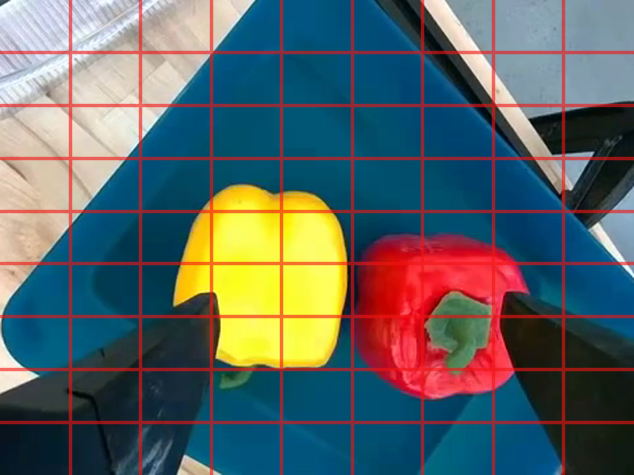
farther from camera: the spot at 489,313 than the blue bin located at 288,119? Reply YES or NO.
NO.
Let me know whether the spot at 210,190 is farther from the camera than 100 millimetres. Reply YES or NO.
YES.
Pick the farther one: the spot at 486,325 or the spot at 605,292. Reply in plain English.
My answer is the spot at 605,292.
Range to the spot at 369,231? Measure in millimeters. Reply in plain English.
Approximately 244 millimetres.
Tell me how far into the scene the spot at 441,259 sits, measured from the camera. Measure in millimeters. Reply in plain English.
184 millimetres from the camera.
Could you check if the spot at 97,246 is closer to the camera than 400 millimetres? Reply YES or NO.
YES.
